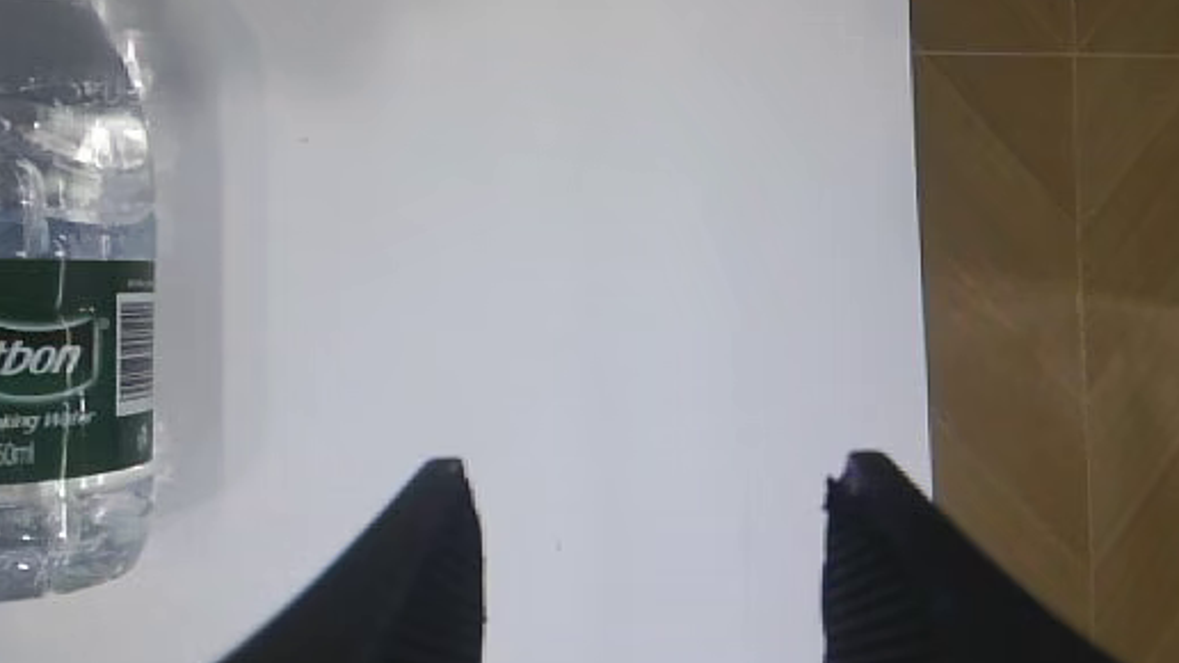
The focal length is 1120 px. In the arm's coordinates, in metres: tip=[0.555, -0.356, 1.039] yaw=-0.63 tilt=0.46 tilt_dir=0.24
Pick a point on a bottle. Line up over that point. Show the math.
Bottle: pixel (39, 163)
Where the gripper would land: (396, 274)
Gap right in the image ≈ -0.090 m
Gap up in the image ≈ 0.036 m
Image right, in the arm's axes = (cos(yaw), sin(yaw)) = (cos(-0.63), sin(-0.63)) = (0.808, -0.589)
Image up, in the arm's axes = (-sin(yaw), cos(yaw)) = (0.589, 0.808)
Move = gap right × image right + gap up × image up = -0.090 × (0.808, -0.589) + 0.036 × (0.589, 0.808) = (-0.052, 0.082) m
Target = tip + move = (0.555, -0.356) + (-0.052, 0.082) = (0.503, -0.274) m
Length of the move = √((-0.052)² + 0.082²) = 0.097 m
Lined up before moving (within 0.02 m)? 0.097 ≥ 0.02, so no
